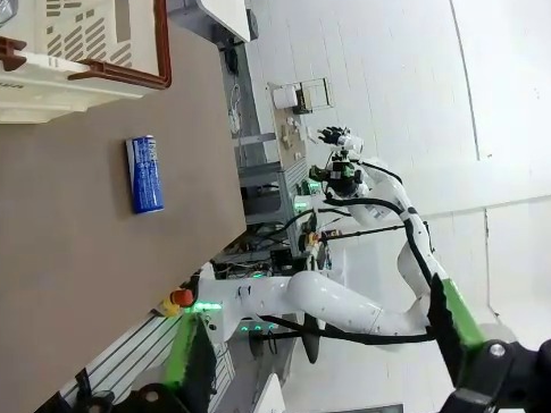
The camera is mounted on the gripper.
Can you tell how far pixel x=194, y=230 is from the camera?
Estimated at 94.9 cm.
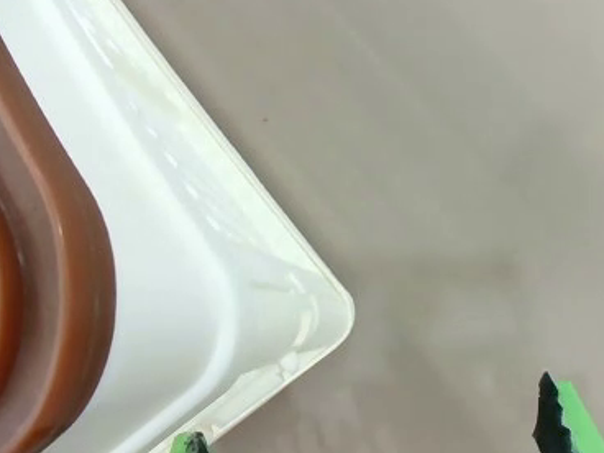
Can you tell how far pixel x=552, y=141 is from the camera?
Estimated at 23.8 cm.
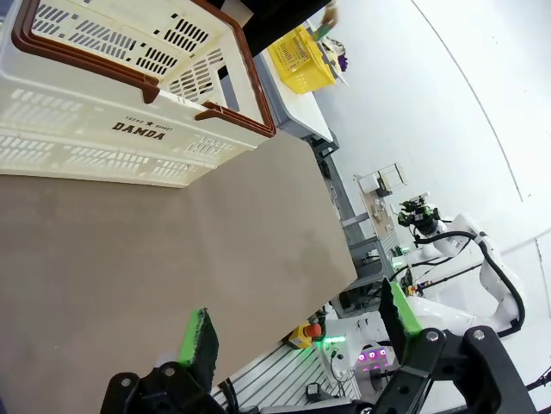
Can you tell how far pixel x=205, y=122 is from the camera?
Estimated at 36.1 cm.
